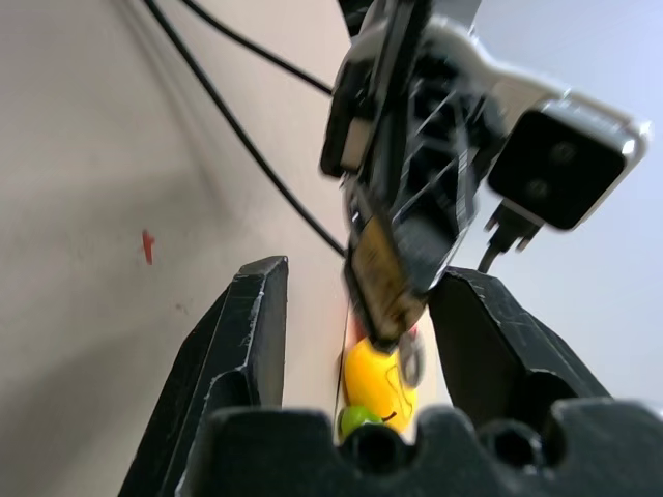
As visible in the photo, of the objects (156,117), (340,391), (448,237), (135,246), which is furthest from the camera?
(340,391)

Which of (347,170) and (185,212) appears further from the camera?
(185,212)

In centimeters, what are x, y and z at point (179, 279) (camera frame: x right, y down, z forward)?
(-7.6, 1.7, 20.8)

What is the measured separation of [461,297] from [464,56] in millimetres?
104

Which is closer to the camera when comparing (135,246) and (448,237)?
(448,237)

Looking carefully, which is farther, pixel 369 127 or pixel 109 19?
pixel 109 19

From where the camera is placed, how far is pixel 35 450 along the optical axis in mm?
132

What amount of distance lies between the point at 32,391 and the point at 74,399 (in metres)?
0.015

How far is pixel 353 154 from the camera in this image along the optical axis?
14.8 centimetres

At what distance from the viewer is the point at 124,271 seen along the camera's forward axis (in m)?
0.178

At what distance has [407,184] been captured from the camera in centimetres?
10.9

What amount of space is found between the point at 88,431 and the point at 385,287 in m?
0.129

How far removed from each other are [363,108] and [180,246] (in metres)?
0.125

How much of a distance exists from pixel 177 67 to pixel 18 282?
15.5cm

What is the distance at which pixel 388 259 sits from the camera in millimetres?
98

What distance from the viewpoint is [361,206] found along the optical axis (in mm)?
122

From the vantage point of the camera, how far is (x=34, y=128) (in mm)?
153

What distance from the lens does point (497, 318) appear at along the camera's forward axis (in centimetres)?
7.3

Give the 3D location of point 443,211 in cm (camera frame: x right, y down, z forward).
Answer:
(2.8, -0.9, 10.3)

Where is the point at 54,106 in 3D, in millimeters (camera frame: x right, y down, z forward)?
(-110, -56, 162)

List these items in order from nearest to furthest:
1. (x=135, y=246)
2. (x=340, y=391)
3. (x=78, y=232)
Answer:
(x=78, y=232) < (x=135, y=246) < (x=340, y=391)

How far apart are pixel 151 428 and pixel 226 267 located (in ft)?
0.616

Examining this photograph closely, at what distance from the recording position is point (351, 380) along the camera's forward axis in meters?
0.351
